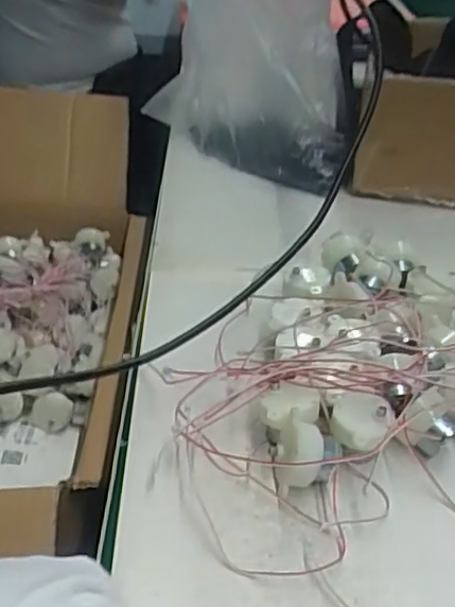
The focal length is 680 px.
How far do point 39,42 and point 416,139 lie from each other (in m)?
0.86

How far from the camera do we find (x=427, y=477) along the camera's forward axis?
0.34 meters

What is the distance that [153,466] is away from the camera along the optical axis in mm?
341

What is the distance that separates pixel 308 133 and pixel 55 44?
0.76m

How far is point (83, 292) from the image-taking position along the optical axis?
27.49 inches

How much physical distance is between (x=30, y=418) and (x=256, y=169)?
1.022 ft

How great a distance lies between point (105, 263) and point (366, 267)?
1.140 feet

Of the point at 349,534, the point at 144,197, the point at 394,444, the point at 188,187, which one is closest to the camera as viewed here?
the point at 349,534

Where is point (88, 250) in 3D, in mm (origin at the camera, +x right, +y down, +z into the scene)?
(-144, -51, 730)

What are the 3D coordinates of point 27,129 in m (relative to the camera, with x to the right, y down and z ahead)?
(-0.207, -0.175, 0.742)

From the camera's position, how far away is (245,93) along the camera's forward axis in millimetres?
714

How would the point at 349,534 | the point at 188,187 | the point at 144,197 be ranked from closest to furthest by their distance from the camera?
the point at 349,534 → the point at 188,187 → the point at 144,197

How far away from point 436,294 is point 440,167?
0.639 ft

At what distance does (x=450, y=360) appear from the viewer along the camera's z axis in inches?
14.65

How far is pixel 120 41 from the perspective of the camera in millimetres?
1303

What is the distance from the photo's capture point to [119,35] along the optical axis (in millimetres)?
1290

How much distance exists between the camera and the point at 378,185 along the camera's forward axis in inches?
24.20

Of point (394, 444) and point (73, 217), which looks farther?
point (73, 217)

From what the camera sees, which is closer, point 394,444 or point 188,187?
point 394,444

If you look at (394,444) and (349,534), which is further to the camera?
(394,444)

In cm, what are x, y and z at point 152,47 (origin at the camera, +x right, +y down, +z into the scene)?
(-17.5, -59.4, 171.1)

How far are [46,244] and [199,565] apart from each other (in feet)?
1.74

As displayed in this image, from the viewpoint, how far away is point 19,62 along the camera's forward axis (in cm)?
130.5
